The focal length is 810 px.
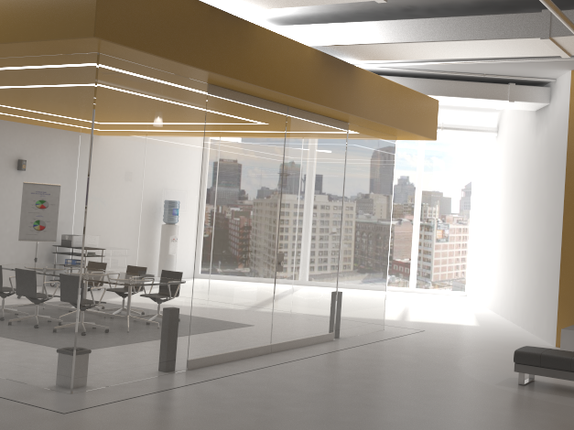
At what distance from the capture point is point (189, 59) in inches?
325

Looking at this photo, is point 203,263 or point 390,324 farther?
point 390,324

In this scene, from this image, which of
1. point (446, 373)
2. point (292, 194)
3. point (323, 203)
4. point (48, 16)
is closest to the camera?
point (48, 16)

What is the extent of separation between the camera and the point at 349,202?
1239cm

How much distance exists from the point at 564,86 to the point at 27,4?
9.05 m

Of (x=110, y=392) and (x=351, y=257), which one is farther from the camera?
(x=351, y=257)

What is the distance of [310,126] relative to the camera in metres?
11.3

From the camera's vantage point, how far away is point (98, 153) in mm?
7981

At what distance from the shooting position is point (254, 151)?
1020cm

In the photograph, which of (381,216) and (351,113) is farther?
(381,216)

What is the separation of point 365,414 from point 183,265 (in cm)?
272

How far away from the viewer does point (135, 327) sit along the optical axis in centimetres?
858

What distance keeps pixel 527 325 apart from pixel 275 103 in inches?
281

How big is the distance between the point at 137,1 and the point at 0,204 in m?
2.62

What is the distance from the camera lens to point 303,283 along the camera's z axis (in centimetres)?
1141

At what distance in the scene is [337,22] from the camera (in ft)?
36.0

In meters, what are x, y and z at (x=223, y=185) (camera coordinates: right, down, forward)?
(-0.75, -0.36, 9.72)

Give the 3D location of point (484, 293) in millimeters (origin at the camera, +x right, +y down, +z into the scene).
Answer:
(4596, 1818, 18751)

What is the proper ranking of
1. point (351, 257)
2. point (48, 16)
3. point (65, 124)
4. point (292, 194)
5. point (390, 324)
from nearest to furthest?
point (48, 16) → point (65, 124) → point (292, 194) → point (351, 257) → point (390, 324)

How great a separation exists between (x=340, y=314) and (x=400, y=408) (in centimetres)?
429

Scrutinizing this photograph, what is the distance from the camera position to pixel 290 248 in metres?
11.1

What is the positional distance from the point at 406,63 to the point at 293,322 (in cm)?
488

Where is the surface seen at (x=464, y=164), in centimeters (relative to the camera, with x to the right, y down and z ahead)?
(465, -133, 2104)
